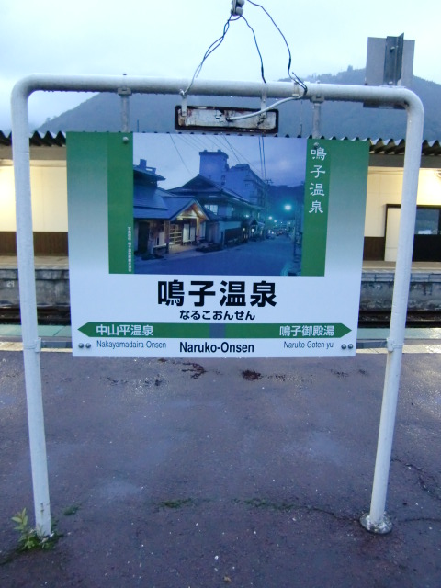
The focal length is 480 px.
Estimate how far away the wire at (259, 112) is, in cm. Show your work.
Edges: (225, 118), (301, 97)
Physical size: about 30.2 cm
Size in the image = sqrt((301 - 225)^2 + (118 - 97)^2) = 79 px
Depth = focal length * physical size / size in the image = 480 * 30.2 / 79 = 183.5 cm
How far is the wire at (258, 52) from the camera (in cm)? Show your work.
Edges: (244, 16), (266, 84)
Physical size: about 26.9 cm
Size in the image = sqrt((266 - 244)^2 + (84 - 16)^2) = 71 px
Depth = focal length * physical size / size in the image = 480 * 26.9 / 71 = 181.9 cm
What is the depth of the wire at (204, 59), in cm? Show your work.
Edges: (237, 14), (180, 95)
Physical size: about 37.2 cm
Size in the image = sqrt((237 - 180)^2 + (95 - 14)^2) = 99 px
Depth = focal length * physical size / size in the image = 480 * 37.2 / 99 = 180.4 cm
